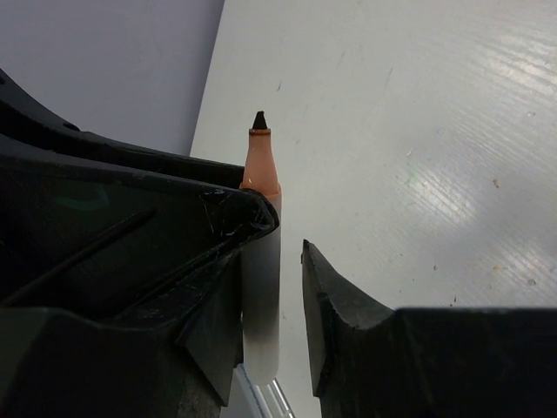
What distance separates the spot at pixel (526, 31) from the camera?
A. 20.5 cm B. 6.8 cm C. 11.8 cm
A.
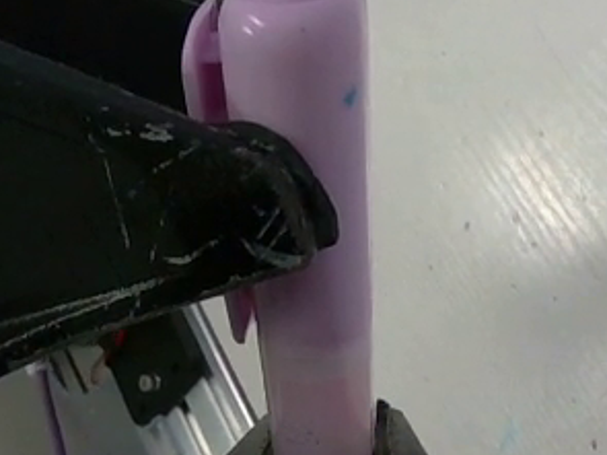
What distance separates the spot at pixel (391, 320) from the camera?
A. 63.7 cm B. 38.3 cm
B.
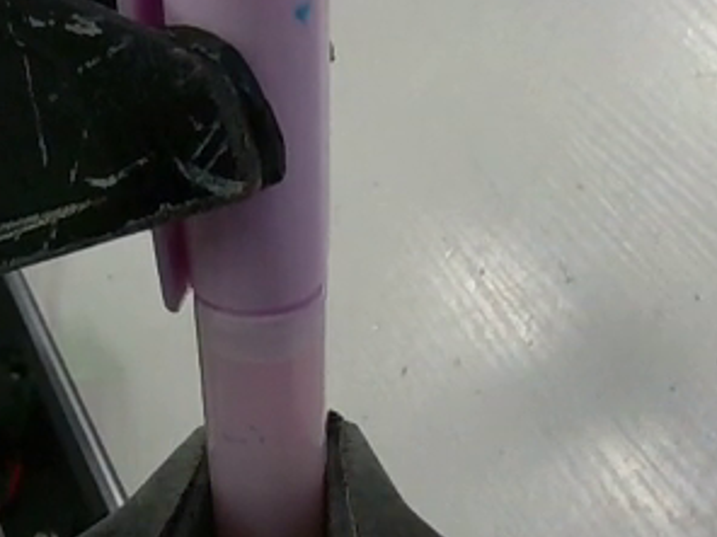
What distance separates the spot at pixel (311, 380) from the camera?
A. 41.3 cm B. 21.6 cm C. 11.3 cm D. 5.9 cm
C.
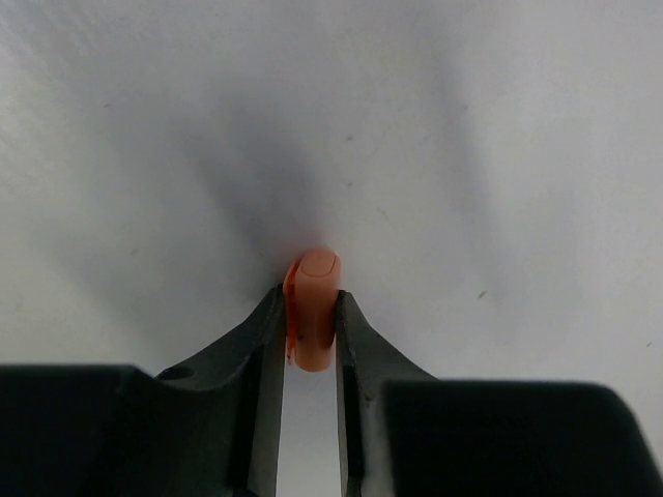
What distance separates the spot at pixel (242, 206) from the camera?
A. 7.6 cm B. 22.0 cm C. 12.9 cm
C.
